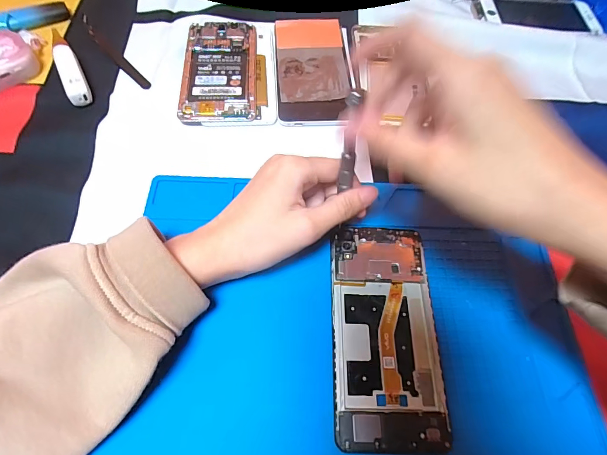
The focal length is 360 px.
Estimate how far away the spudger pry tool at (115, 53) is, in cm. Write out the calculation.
Edge pixels: (82, 19), (148, 89)
Actual size across the line of sight ≈ 9.8 cm
Size in the image = sqrt((148 - 82)^2 + (89 - 19)^2) = 96 px
Distance from the camera = focal length * actual size / size in the image = 360 * 9.8 / 96 = 36.8 cm
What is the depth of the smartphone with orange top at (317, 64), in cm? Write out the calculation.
Edge pixels: (313, 19), (313, 123)
Actual size across the line of sight ≈ 10.7 cm
Size in the image = 123 - 19 = 104 px
Distance from the camera = focal length * actual size / size in the image = 360 * 10.7 / 104 = 37.0 cm
